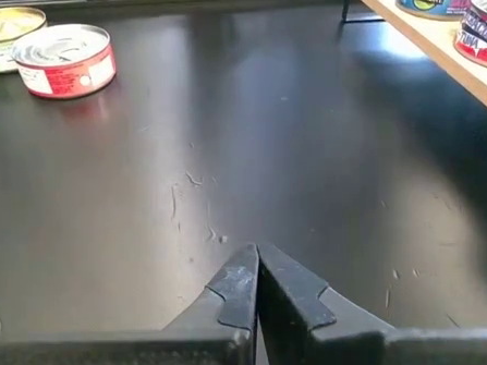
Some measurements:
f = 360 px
**Confirm or deny: the salmon can at pixel 63,53 is wider than 0.2m.
1. No
2. Yes**
1.

